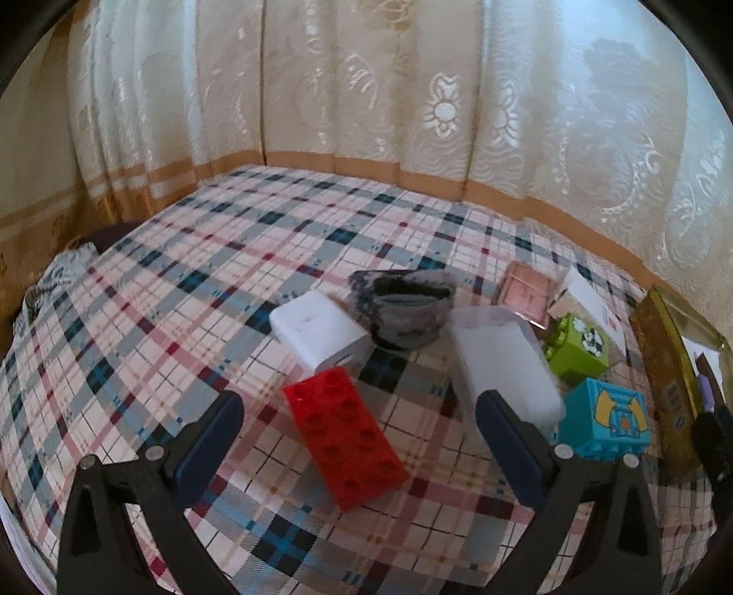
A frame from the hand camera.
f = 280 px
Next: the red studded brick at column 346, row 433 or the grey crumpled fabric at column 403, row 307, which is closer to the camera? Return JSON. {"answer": "red studded brick"}
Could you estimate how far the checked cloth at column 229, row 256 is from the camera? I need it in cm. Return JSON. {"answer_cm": 22.0}
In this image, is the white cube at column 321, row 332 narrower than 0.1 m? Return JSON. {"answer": true}
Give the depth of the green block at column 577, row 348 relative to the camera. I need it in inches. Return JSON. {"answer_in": 5.2}
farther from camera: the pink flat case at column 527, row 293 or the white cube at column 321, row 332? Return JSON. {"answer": "pink flat case"}
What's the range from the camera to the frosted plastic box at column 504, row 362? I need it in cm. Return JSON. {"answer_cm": 13.3}
